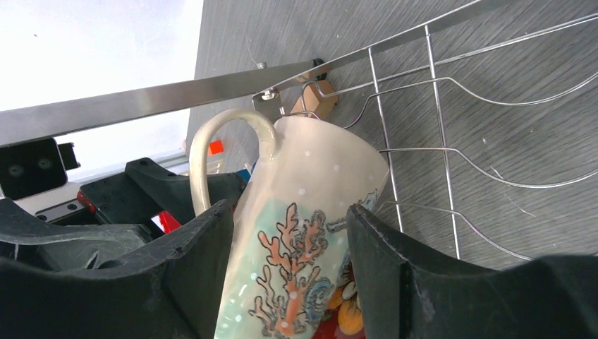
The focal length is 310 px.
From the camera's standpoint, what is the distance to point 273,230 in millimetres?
173

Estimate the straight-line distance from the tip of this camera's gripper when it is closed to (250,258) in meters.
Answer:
0.041

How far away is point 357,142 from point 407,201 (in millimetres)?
98

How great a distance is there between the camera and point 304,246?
178 mm

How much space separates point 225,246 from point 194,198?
1.72 inches

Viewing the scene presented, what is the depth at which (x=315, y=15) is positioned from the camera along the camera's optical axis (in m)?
0.288

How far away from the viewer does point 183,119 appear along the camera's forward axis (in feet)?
2.614

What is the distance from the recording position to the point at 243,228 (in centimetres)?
17.1

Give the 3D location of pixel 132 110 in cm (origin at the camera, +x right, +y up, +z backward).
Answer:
(-11.4, 4.4, -21.2)

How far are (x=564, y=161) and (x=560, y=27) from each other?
0.069 m

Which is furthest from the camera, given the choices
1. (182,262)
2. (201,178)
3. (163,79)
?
(163,79)

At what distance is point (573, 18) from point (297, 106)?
8.44 inches

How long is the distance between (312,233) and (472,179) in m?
0.121

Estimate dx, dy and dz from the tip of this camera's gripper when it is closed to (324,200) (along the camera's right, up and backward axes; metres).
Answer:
(0.020, 0.001, -0.034)

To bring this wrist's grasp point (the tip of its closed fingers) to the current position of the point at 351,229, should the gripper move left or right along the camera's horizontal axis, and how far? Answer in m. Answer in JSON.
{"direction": "right", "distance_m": 0.028}

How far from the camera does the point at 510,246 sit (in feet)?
0.661

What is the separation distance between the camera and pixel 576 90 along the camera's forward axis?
0.152 meters

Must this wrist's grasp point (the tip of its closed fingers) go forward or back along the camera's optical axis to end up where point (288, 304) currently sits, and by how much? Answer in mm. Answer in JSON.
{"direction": "forward", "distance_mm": 26}

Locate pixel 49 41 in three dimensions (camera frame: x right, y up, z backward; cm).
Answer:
(-37.4, 20.0, -45.7)

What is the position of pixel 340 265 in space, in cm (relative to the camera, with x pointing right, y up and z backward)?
(2.7, -5.6, -18.4)

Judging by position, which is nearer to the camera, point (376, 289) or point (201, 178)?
point (376, 289)

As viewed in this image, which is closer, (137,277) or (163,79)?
(137,277)

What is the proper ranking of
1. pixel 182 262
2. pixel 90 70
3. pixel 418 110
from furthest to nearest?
pixel 90 70 → pixel 418 110 → pixel 182 262

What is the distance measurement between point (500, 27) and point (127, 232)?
0.224 metres

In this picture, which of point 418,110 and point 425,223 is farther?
point 425,223

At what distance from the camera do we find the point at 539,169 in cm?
17.5

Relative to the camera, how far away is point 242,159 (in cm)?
54.7
